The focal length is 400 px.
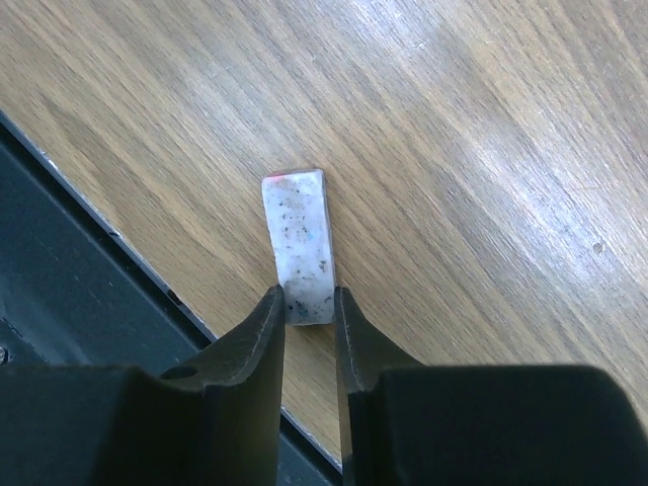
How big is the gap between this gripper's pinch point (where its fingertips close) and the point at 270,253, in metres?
0.02

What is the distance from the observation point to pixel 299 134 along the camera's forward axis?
0.14 m

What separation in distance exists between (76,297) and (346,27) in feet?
0.50

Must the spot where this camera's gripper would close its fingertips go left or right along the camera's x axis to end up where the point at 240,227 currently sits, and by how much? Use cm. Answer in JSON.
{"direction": "left", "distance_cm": 2.6}

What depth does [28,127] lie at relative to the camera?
14.8 cm

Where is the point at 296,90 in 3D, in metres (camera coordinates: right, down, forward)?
(-0.010, -0.052, 0.132)

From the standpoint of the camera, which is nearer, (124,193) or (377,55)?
(377,55)

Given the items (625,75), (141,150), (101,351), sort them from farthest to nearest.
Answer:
(101,351) → (141,150) → (625,75)

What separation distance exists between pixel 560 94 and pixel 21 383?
14.6cm

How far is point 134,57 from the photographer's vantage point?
0.14 meters

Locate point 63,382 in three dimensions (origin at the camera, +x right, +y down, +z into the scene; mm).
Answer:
(-23, 12, 34)

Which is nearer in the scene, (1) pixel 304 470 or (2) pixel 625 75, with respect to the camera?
(2) pixel 625 75

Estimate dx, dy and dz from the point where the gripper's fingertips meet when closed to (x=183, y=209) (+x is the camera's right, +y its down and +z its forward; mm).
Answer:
(-48, -33, 1)

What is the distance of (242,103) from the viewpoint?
0.446 feet

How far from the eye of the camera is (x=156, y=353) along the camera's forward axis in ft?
0.57

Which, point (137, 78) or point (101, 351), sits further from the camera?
point (101, 351)

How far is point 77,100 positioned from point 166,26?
0.04 metres

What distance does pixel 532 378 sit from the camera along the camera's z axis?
3.3 centimetres

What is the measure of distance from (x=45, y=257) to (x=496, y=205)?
179mm

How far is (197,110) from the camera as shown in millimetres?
138

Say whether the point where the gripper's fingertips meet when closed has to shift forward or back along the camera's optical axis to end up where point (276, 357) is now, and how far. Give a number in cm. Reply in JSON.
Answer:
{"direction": "back", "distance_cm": 6.5}

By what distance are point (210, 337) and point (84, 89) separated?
0.11m

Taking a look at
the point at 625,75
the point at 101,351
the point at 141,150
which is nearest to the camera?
the point at 625,75

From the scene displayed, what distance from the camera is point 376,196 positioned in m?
0.14

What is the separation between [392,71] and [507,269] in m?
0.08

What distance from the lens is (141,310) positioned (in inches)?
6.59

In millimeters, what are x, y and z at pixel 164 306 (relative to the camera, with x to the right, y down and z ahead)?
(-68, 26, 166)
